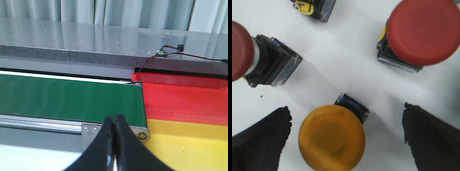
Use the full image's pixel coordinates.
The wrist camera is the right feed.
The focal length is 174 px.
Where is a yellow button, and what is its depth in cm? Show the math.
Location: (332, 138)
Opposite edges: (300, 128), (365, 136)
Apparent size = √((365 - 300)² + (136 - 128)²) = 65 px
True size ≈ 3.7 cm
Depth = focal length × true size / apparent size = 174 × 3.7 / 65 = 9.9 cm
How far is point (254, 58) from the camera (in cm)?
10.8
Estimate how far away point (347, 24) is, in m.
0.17
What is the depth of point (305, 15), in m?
0.18
